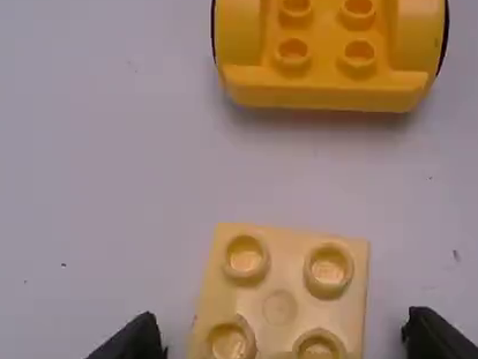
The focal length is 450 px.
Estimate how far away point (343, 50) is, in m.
0.110
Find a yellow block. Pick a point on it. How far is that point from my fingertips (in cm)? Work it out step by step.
Where the fingertips would meet: at (285, 335), depth: about 9.5 cm
Yellow block: at (315, 34), depth: about 11.6 cm
Ahead = object depth - fingertip depth = 11.6 - 9.5 = 2.1 cm
Right of the fingertips: about 0.8 cm
Down from the fingertips: about -7.0 cm
Distance = sqrt(ahead^2 + right^2 + down^2) = sqrt(2.1^2 + 0.8^2 + (-7.0)^2) = 7.4 cm
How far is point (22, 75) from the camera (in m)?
0.139
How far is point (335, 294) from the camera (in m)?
0.085
